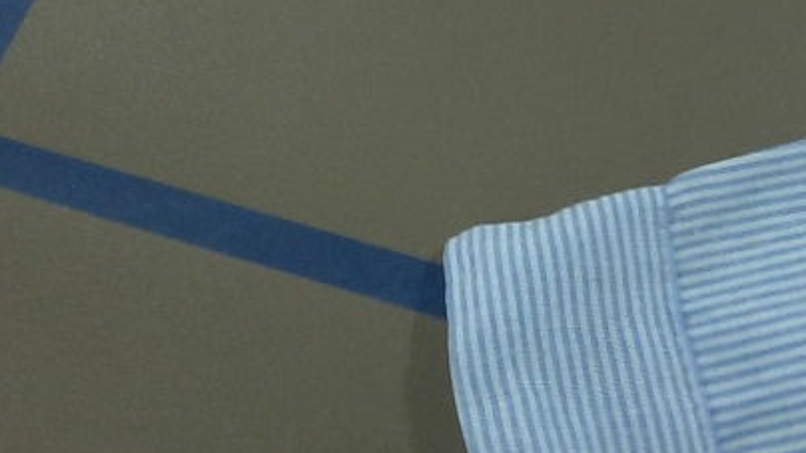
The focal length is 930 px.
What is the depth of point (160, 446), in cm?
17.0
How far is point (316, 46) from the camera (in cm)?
19.8
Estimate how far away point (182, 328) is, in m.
0.177
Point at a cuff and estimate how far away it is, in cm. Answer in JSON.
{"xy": [569, 412], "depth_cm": 16.1}
